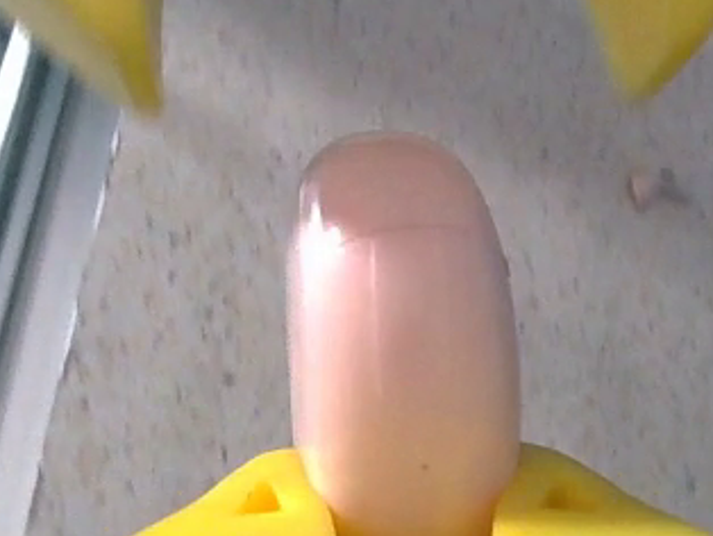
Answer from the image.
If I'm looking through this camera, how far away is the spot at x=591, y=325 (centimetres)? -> Roughly 38.4 centimetres
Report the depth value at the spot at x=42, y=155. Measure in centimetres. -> Roughly 38.1 centimetres
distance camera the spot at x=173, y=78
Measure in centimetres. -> Roughly 39.5 centimetres
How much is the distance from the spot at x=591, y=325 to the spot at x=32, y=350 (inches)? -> Roughly 9.0 inches
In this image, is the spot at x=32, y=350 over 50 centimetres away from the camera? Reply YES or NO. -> NO
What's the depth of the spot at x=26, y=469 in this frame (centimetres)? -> Roughly 33.8 centimetres
